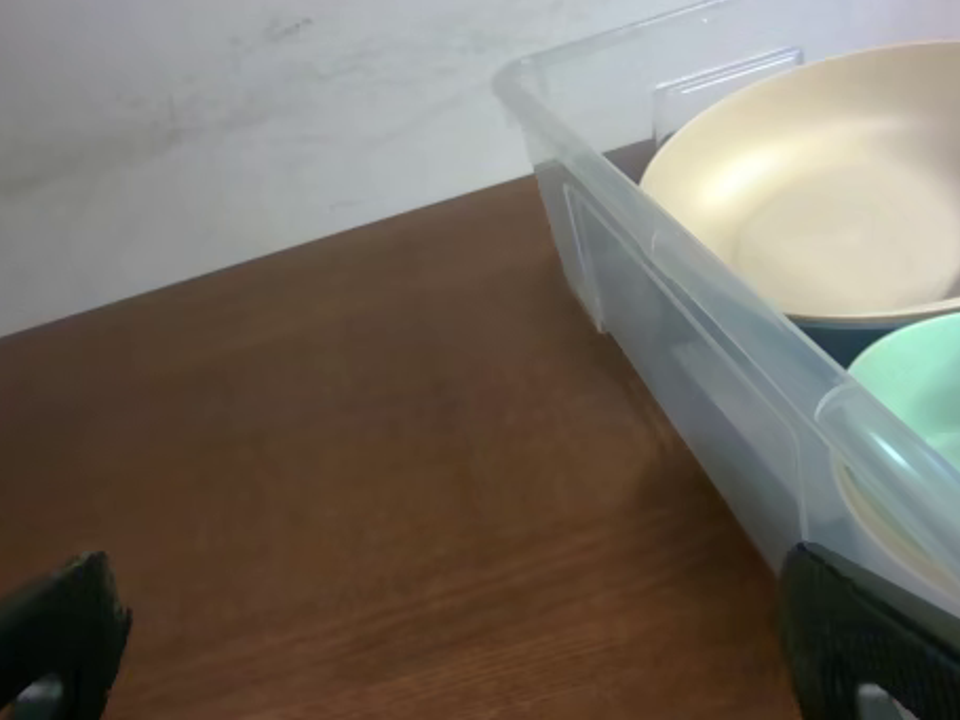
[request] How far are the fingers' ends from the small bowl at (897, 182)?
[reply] About 377 mm
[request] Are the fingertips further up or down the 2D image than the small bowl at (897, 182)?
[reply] Down
